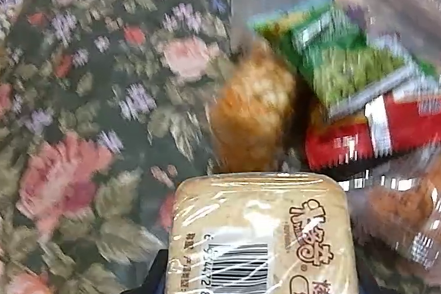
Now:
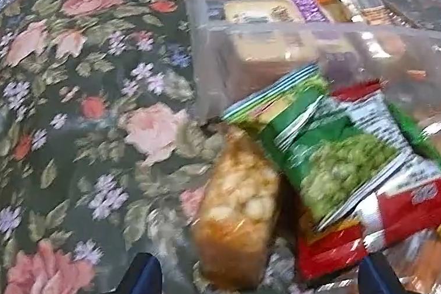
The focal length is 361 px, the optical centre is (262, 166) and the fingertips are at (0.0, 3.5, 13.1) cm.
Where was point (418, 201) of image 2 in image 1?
[424, 113]
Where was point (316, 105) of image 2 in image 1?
[330, 17]
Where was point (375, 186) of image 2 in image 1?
[382, 89]
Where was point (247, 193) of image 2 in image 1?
[264, 86]
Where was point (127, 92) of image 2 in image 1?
[166, 25]
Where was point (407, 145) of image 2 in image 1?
[415, 63]
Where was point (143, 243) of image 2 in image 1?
[164, 139]
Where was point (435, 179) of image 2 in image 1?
out of view
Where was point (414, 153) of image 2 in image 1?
[422, 71]
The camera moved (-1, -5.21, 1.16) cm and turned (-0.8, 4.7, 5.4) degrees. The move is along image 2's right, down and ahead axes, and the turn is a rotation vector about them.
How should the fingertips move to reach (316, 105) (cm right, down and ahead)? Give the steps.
In image 1: (330, 17)
Lens distortion: too large to triangulate
Depth by eye ≈ 16.1 cm
Right of the camera = (x − centre x) × depth ÷ focal length = (316 − 262) × 16.1 ÷ 361 = 2.4 cm
Down from the camera = (y − centre y) × depth ÷ focal length = (105 − 166) × 16.1 ÷ 361 = -2.7 cm
From the fingertips = (right, down, depth) − fingertips = (2.4, -2.7, 16.1) − (0.0, 3.5, 13.1) = (2.4, -6.2, 3.0) cm
Is that point where the fingertips would close? no
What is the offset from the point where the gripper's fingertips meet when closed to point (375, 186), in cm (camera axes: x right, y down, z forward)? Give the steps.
In image 1: (382, 89)
Lens distortion: small
Without the rotation = (382, 89) rotated by (0.8, -4.7, -5.4) degrees = (343, 76)
Parallax in y = 76 − 186 = -110 px
Pixels from centre = 76 − 166 = -90 px
Depth = (focal length × move down − pixels from centre × move ahead) ÷ parallax = (361 × (-5.21) − (-90) × 1.16) ÷ (-110) = (-1880.81 − (-104.4)) ÷ (-110) = -1776.41 ÷ (-110) = 16.1 cm
Right of the camera ≈ 5.3 cm
Down from the camera ≈ 0.9 cm
From the fingertips = (right, down, depth) − fingertips = (5.3, 0.9, 16.1) − (0.0, 3.5, 13.1) = (5.3, -2.6, 3.0) cm
Is that point where the fingertips would close? no
